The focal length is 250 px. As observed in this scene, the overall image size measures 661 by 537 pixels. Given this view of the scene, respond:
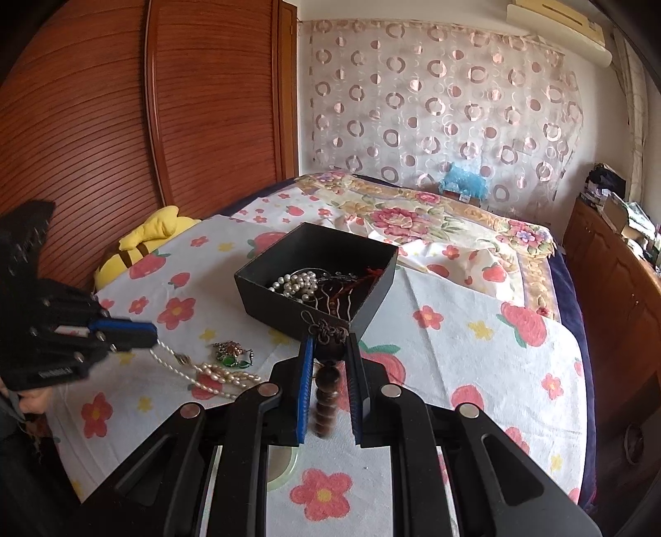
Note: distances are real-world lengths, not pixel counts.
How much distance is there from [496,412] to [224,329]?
289 millimetres

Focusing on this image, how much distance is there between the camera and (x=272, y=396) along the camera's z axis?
2.93 inches

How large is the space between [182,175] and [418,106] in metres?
1.695

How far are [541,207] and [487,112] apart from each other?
0.835 m

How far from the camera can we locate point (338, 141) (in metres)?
2.000

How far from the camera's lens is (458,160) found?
164.2 centimetres

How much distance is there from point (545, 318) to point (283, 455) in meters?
0.352

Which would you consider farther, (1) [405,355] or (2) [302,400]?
(1) [405,355]

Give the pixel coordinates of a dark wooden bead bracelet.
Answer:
(326, 388)

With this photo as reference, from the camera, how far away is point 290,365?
9.4cm

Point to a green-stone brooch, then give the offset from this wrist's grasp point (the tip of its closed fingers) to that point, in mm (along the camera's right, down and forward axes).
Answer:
(231, 353), offset (-96, 37, 99)

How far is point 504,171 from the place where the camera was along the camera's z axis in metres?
1.467

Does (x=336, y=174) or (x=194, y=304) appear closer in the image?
(x=194, y=304)

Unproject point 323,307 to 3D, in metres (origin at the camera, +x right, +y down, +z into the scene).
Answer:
(-0.006, 0.030, 0.261)

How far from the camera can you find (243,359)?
22.5 cm

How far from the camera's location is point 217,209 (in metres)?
1.050

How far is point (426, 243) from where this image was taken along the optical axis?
34.70 inches

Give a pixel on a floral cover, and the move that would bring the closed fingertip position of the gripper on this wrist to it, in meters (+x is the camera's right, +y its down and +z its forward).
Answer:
[434, 215], offset (0.502, -0.338, 0.992)

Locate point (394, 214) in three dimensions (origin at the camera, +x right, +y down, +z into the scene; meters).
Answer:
(0.299, -0.294, 1.122)

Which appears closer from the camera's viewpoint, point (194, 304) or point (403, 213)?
point (194, 304)

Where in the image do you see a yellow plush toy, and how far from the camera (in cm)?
[141,244], 56.2 cm

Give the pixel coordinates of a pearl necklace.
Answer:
(198, 370)

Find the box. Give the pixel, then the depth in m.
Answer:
[318,277], 0.296 m
